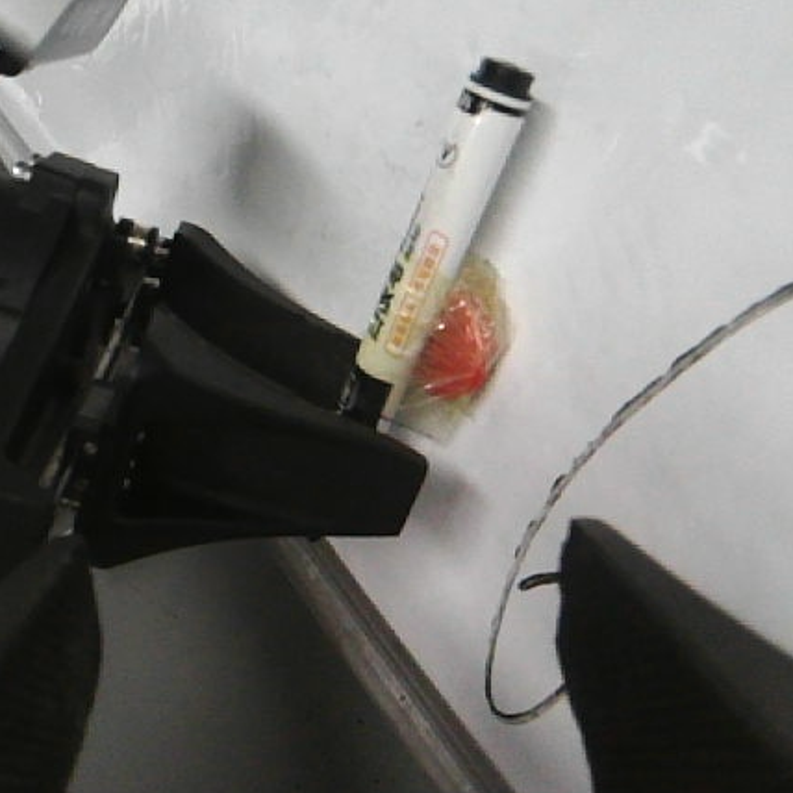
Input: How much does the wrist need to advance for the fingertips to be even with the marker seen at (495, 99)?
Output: Around 4.5 inches.
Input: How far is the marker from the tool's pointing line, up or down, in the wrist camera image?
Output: Up 2.0 inches.
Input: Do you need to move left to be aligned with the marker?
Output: No.
